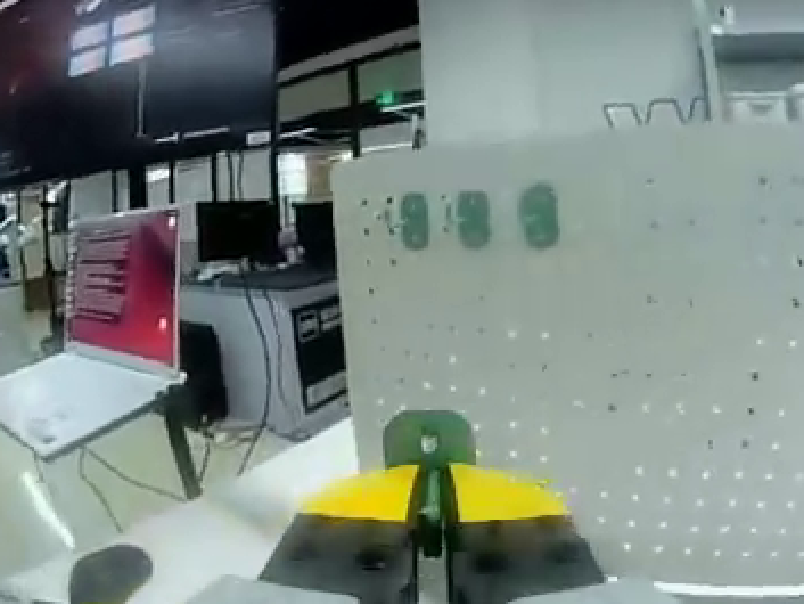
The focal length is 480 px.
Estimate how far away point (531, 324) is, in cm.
34.2
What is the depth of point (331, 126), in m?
4.187
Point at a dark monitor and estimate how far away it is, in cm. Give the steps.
Location: (233, 229)
Opposite edges: (238, 201), (238, 258)
Span in the image = 258 - 201 = 57 px
Real span: about 35.3 cm
Depth = focal length * real span / span in the image = 480 * 35.3 / 57 = 297.3 cm
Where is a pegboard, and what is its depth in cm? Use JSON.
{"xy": [786, 354], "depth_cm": 24.6}
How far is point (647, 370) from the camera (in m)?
0.299
